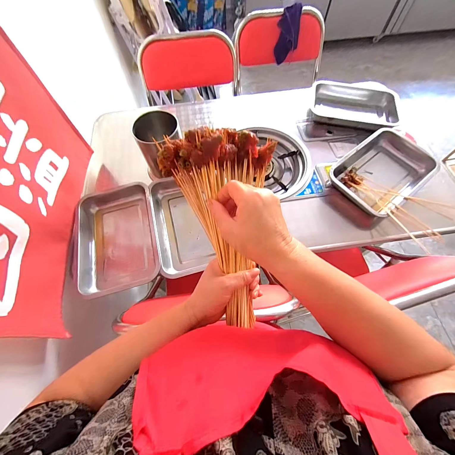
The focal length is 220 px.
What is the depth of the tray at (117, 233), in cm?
65.9
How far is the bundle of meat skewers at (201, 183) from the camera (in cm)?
32.9
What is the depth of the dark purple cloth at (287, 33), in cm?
102.7
